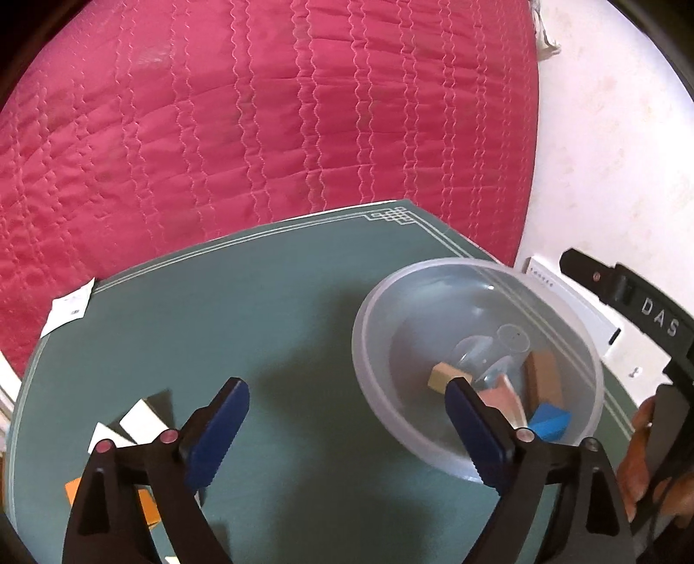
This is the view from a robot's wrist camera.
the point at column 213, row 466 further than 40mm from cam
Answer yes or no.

Yes.

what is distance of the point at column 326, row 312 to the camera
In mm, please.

266

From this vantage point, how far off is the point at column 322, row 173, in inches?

16.9

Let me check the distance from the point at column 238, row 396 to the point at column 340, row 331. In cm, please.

15.6

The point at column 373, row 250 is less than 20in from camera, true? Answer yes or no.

Yes.

